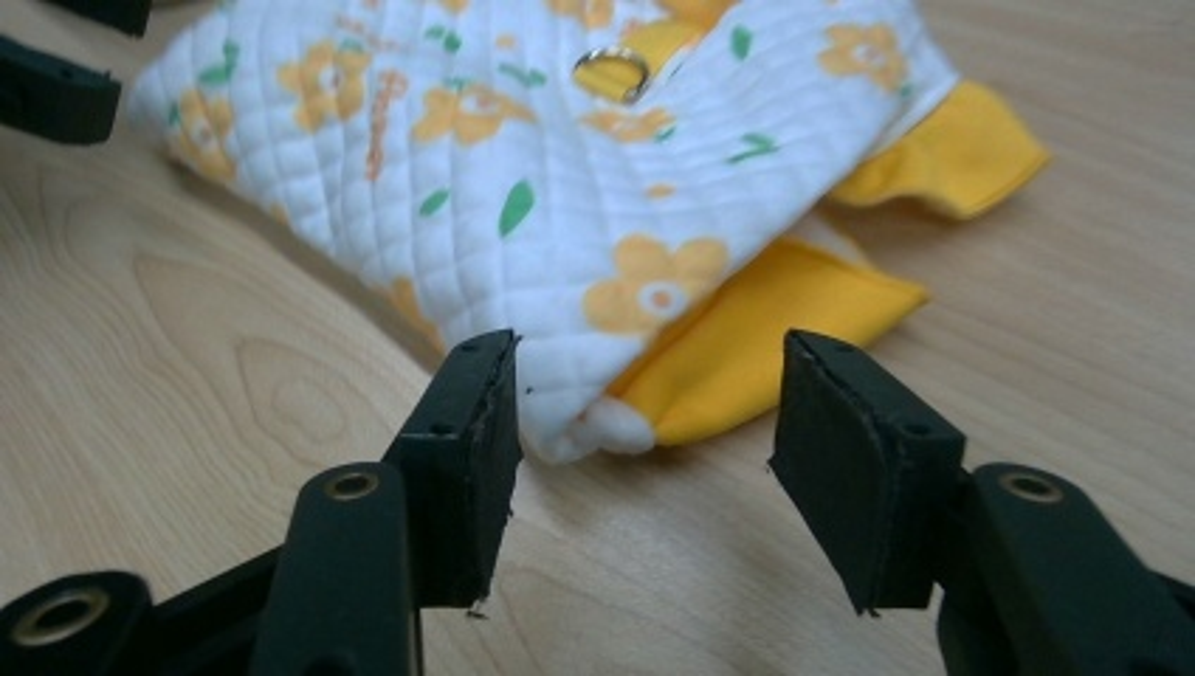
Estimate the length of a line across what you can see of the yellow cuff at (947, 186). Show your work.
Physical span ≈ 2.8 cm
Edges: (906, 136), (970, 214)
Span in the image = sqrt((970 - 906)^2 + (214 - 136)^2) = 101 px
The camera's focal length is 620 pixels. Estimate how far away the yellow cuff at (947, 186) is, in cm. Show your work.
Distance = focal length * physical span / span in the image = 620 * 2.8 / 101 = 17.2 cm
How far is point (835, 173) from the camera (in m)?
0.15
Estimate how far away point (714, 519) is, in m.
0.13
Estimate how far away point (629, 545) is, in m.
0.13
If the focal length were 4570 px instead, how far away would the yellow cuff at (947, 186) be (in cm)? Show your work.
Distance = focal length * physical span / span in the image = 4570 * 2.8 / 101 = 126.7 cm
